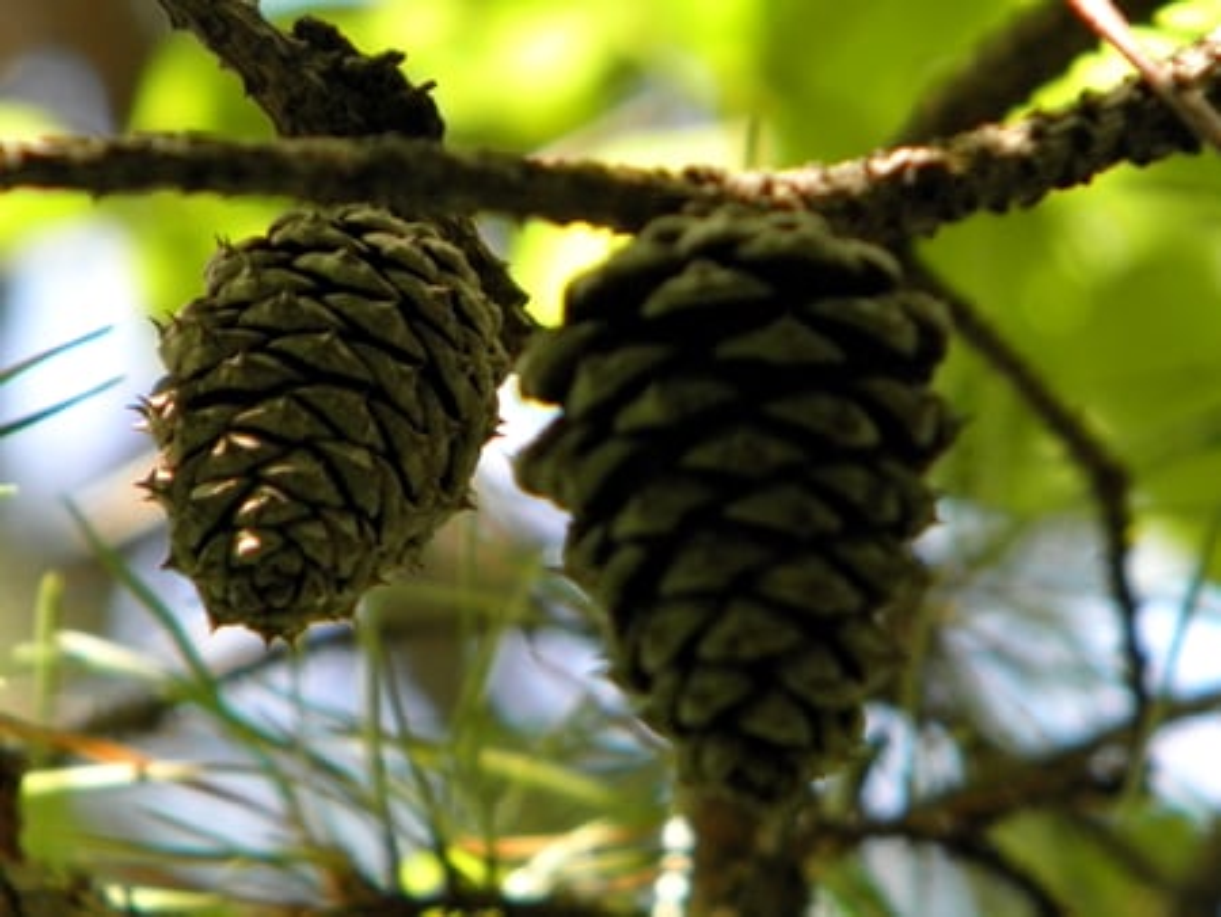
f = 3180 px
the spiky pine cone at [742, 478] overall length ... 7 centimeters
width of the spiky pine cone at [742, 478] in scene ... 5 centimeters
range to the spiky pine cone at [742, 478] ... 35 centimeters
